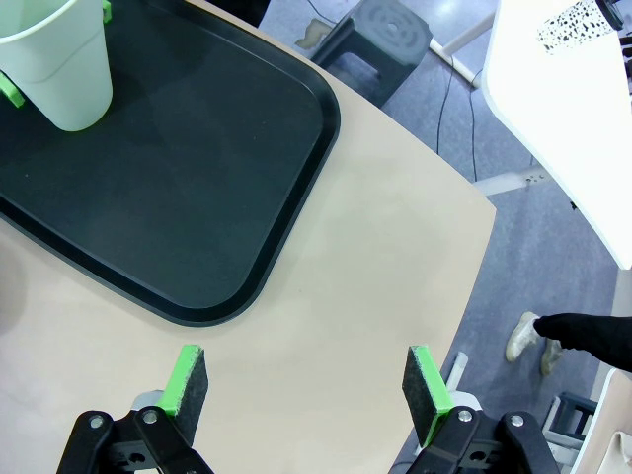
### depth of the surface at <329, 395>
Report lengths in mm. Format: JSON
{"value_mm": 325}

### depth of the surface at <154, 128>
Report lengths in mm. Format: JSON
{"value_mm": 280}

### depth of the table at <375, 268>
Report lengths in mm. Format: JSON
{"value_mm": 350}

### depth of the pale green cup at <59, 69>
Report lengths in mm. Format: JSON
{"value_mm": 160}

### depth of the surface at <621, 292>
Report lengths in mm. Format: JSON
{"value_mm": 2239}

### depth of the surface at <46, 323>
Report lengths in mm. Format: JSON
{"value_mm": 238}

### Calculate the distance from the pale green cup at <59, 69> to the table at <375, 268>. Report lengths in mm. Format: JSON
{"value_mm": 318}

### Need the camera-distance difference: the surface at <567, 367> minus the surface at <244, 378>. Report lengths in mm. Format: JSON
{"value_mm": 1495}

